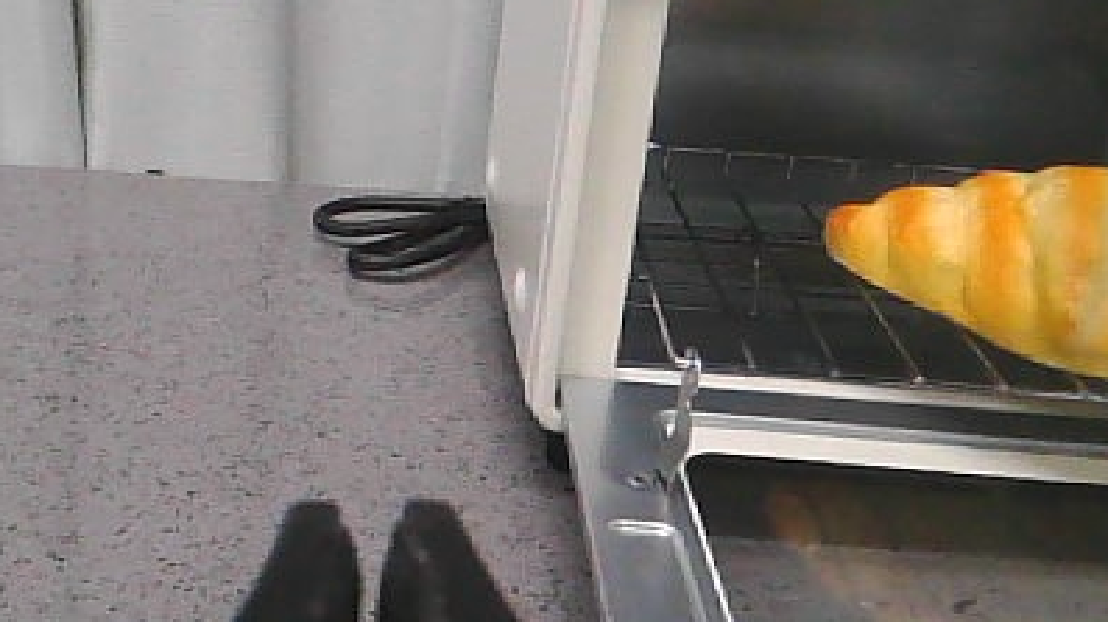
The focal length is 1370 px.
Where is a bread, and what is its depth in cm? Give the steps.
Position in the image: (1095, 274)
Opposite edges: (1036, 358), (1073, 169)
Span in pixels = sqrt((1073 - 1036)^2 + (358 - 169)^2) = 193 px
Real span: about 5.6 cm
Depth = focal length * real span / span in pixels = 1370 * 5.6 / 193 = 39.8 cm
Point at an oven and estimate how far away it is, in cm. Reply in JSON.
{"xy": [916, 567], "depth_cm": 42.5}
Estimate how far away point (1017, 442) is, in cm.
42.5
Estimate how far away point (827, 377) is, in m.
0.453
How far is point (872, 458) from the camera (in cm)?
41.4
